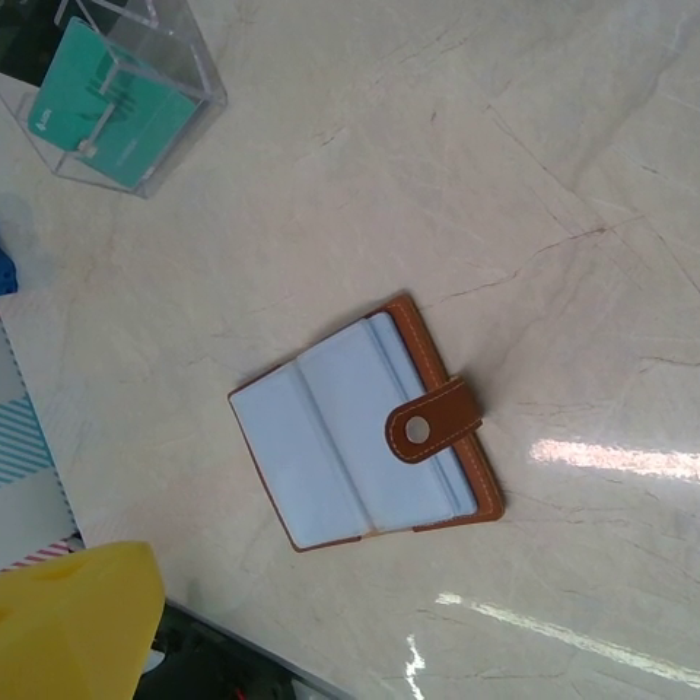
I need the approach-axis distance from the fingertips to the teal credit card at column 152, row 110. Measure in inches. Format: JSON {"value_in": 9.1}
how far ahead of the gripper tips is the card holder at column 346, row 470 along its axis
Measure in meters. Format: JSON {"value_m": 0.163}
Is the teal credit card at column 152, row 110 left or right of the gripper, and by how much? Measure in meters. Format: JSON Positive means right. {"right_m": -0.140}
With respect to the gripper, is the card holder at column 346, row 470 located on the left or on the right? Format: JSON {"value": "left"}
